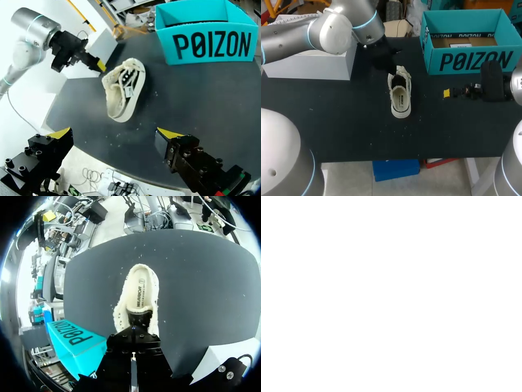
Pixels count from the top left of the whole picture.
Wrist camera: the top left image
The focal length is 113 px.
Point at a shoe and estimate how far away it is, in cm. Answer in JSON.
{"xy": [123, 89], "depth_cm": 35.0}
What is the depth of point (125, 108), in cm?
34.6
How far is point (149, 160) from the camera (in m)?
0.25
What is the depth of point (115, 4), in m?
1.81
